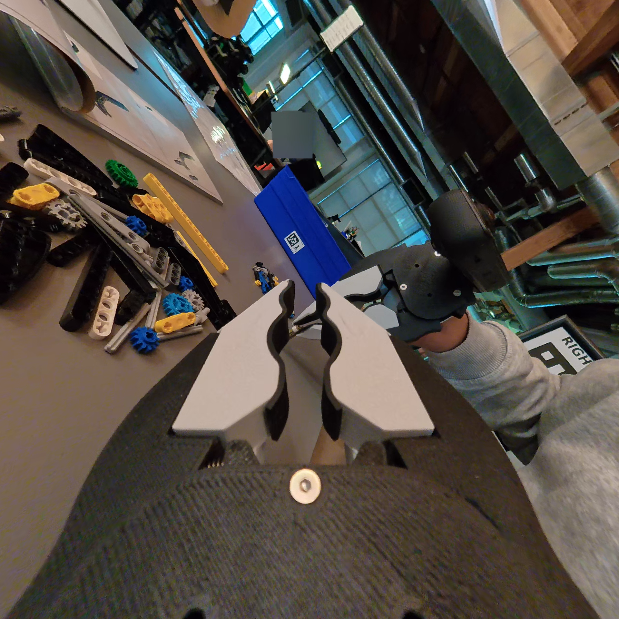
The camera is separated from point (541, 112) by 2.01 m.
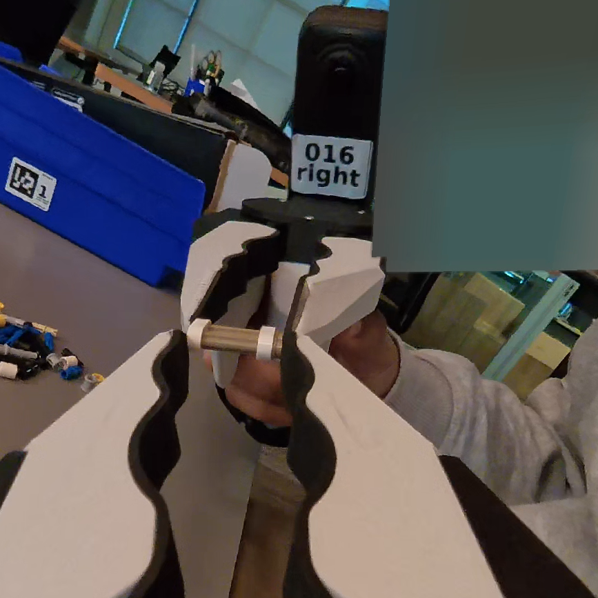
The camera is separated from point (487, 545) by 0.08 m.
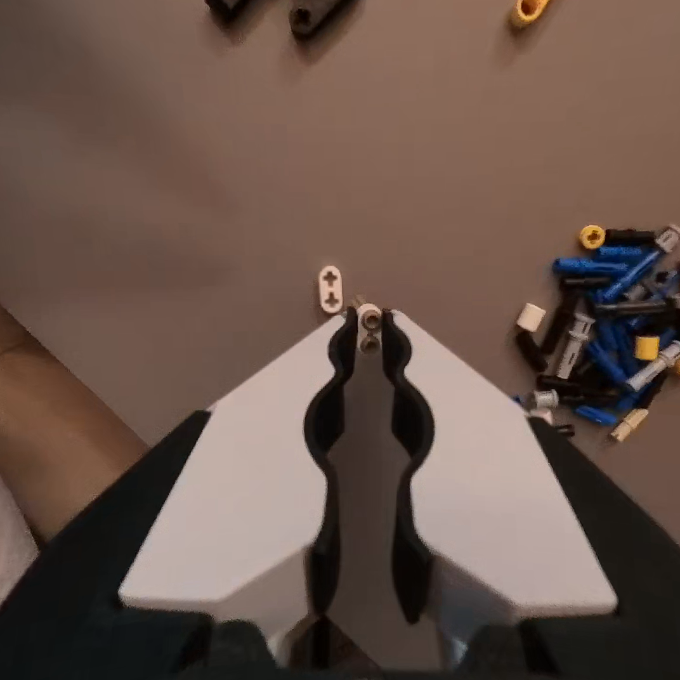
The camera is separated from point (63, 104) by 0.16 m.
